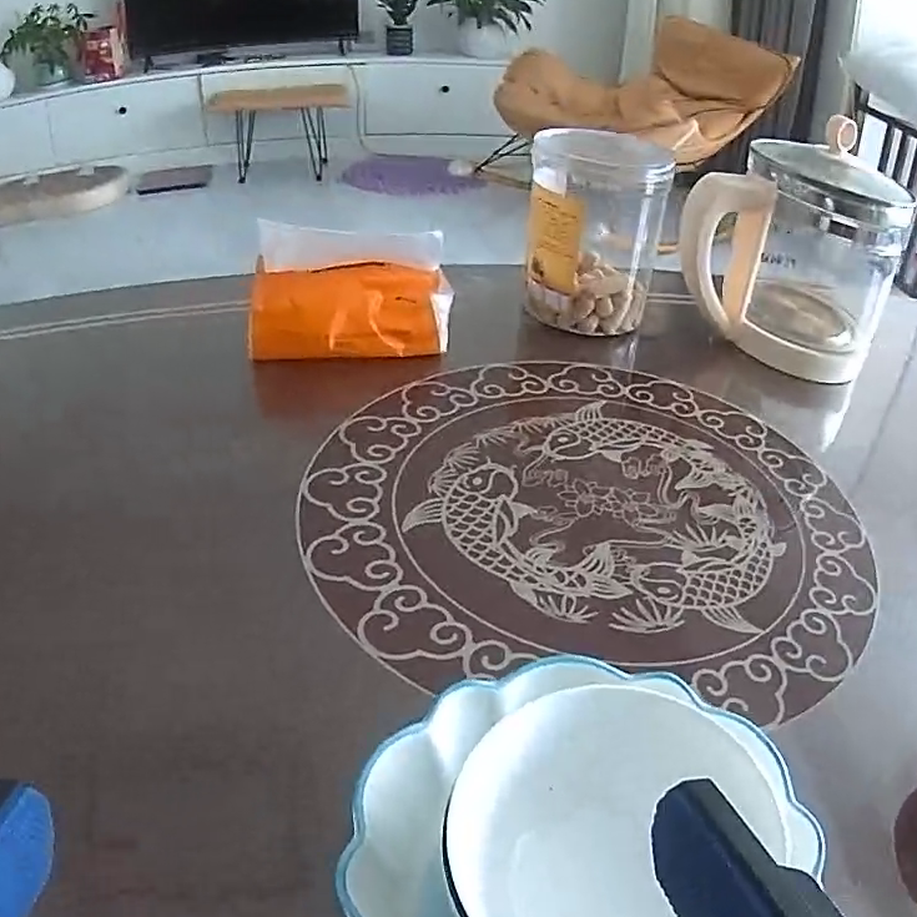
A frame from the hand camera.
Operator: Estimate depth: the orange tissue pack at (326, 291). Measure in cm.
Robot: 53.4 cm
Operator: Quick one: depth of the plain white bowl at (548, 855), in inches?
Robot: 9.5 in
